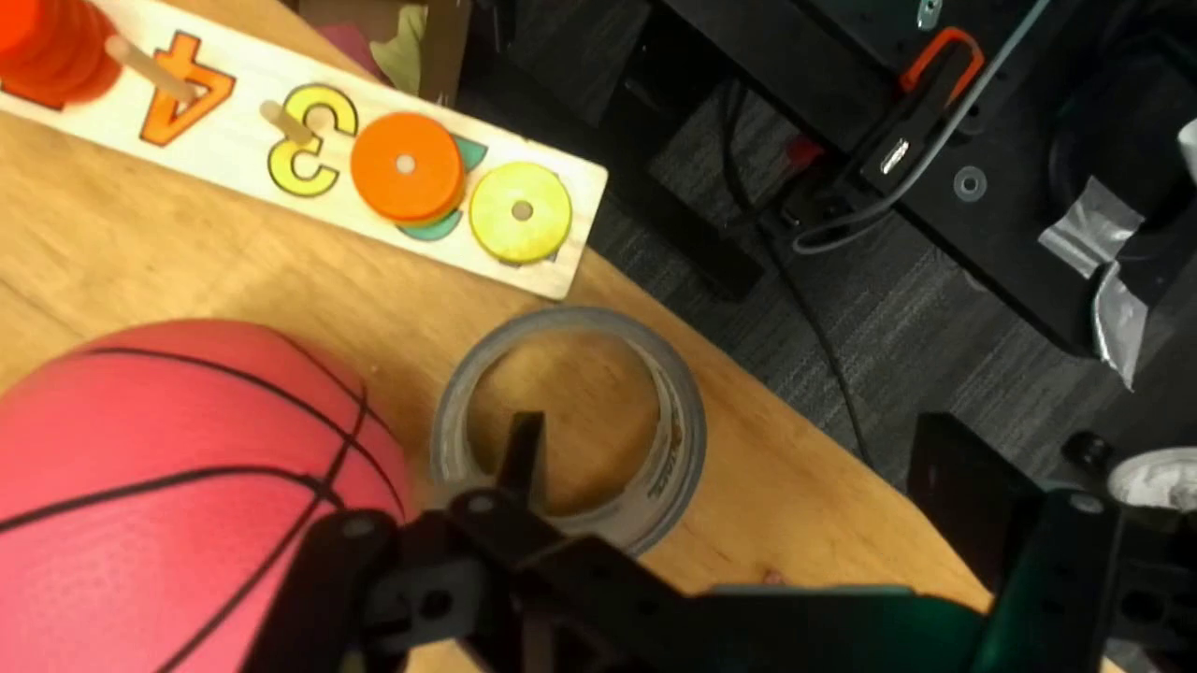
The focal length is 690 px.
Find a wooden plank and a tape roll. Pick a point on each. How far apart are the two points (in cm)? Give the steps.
Wooden plank: pixel (218, 143), depth ~ 24.3 cm
Tape roll: pixel (633, 520), depth ~ 24.3 cm
Offset in the image plane ~ 19.9 cm
Depth offset = 24.3 - 24.3 = 0.0 cm
Total distance = sqrt(offset in the image plane**2 + depth offset**2) = sqrt(19.9**2 + 0.0**2) = 19.9 cm
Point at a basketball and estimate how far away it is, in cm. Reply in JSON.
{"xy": [193, 436], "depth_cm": 15.8}
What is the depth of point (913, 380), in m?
1.228
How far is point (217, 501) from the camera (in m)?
0.153
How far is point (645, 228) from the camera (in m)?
1.121
